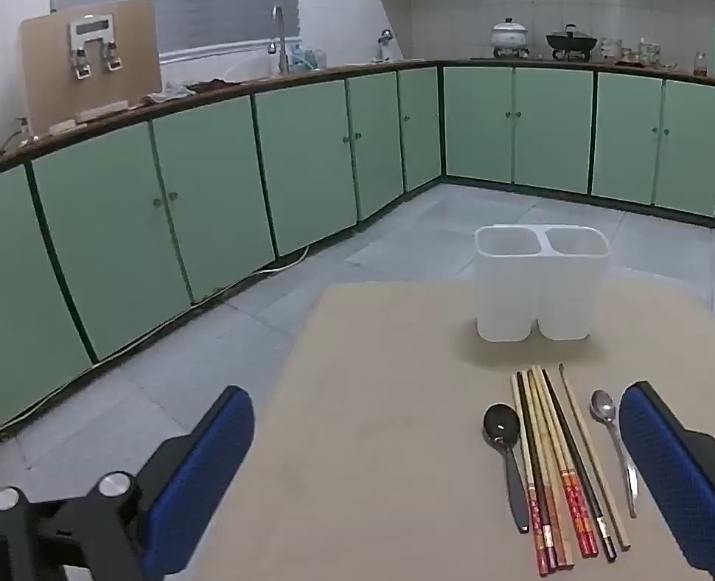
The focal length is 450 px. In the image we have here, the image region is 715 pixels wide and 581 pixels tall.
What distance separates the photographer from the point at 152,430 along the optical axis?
3.784 ft

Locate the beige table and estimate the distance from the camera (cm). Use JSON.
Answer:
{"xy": [377, 492], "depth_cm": 35.7}

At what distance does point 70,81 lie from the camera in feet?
3.92

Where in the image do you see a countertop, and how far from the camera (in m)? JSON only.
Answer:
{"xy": [510, 64], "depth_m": 2.140}

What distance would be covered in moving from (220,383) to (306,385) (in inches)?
35.99

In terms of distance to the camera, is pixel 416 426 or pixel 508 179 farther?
pixel 508 179

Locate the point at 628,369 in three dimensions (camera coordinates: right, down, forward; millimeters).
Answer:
(295, 93, 430)

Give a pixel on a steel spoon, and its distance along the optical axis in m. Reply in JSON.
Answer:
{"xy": [604, 402], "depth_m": 0.397}

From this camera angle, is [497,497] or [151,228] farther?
[151,228]

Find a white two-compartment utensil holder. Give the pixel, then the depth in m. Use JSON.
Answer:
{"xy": [540, 282], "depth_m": 0.462}

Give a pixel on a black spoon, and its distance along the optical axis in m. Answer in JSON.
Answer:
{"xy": [503, 447], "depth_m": 0.377}

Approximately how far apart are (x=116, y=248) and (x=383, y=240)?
46.88 inches

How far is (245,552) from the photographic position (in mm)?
315

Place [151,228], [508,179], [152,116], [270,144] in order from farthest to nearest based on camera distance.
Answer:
[508,179]
[270,144]
[151,228]
[152,116]

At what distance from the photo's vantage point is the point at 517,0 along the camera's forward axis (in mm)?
2350

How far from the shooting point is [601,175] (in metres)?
2.10

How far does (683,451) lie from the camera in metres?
0.07

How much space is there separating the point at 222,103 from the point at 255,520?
1.47 metres

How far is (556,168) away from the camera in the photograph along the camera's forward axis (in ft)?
7.41

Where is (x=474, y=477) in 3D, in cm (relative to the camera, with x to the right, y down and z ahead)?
(9.5, 16.3, 35.6)

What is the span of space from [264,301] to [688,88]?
216.7 centimetres

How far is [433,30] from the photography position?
9.313 ft
